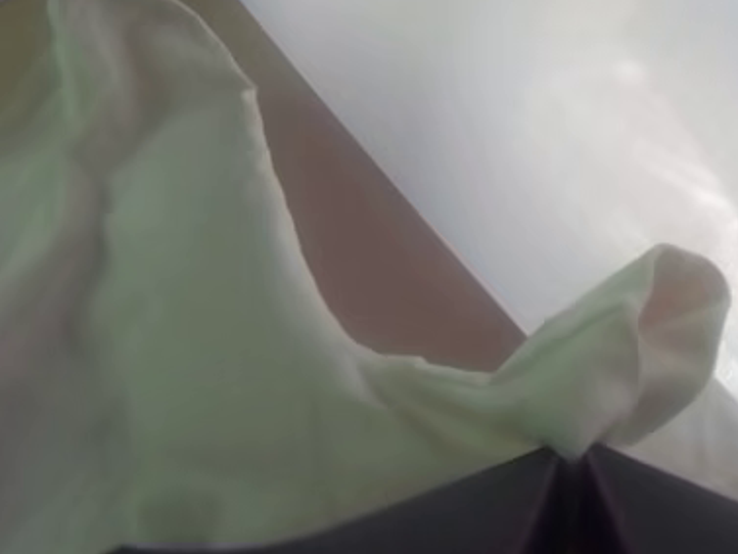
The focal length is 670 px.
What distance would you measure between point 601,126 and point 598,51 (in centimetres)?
6.4

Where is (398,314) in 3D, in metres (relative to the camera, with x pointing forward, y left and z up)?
(0.379, -0.016, -0.021)

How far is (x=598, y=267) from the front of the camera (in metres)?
0.577

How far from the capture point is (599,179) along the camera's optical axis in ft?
1.790

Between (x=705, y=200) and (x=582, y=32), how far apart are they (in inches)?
6.93

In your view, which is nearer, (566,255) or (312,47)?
(566,255)

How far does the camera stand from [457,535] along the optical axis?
0.204 feet

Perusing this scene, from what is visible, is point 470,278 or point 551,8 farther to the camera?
point 551,8

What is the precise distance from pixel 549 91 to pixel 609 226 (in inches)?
5.24

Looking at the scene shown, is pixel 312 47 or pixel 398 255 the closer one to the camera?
pixel 398 255

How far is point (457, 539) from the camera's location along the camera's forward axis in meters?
0.061

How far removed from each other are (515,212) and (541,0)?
212 mm

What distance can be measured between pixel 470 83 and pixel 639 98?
213 millimetres

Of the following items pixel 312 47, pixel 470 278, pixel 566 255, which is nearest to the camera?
pixel 470 278

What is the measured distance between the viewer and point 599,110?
521 mm

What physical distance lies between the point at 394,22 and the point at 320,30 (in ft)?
0.654

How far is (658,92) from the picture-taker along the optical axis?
46.3 cm

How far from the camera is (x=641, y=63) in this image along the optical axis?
1.534 ft

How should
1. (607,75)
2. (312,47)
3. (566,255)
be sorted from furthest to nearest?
1. (312,47)
2. (566,255)
3. (607,75)

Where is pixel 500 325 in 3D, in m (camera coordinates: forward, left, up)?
(0.377, -0.074, -0.028)

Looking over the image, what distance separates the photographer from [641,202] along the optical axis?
1.680 ft

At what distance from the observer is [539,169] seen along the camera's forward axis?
0.607 meters

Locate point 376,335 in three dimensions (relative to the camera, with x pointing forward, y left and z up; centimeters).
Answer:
(36.8, -0.4, -3.2)
